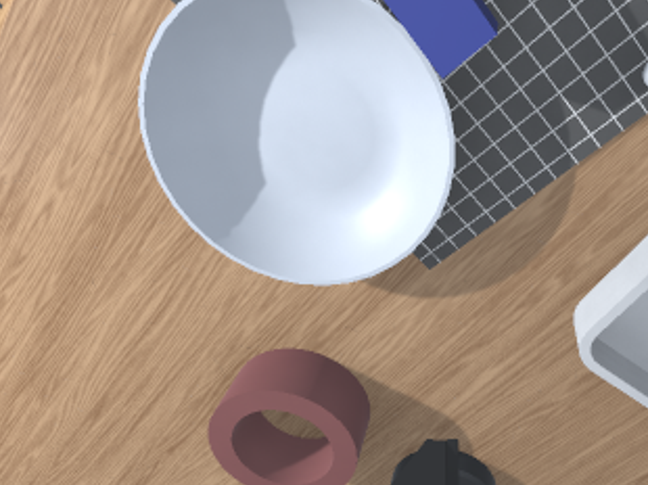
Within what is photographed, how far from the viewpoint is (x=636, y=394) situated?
0.338 meters

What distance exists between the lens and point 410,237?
33.7 cm

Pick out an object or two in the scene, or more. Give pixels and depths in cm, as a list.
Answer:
- bowl (295, 126): 35.7 cm

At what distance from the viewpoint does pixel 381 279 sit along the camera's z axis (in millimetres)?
395

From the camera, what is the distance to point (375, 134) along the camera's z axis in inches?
13.57

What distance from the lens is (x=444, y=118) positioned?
0.975 ft

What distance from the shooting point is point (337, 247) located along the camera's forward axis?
0.369 m

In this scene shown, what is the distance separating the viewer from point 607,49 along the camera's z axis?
289 mm

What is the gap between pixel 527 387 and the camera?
402mm
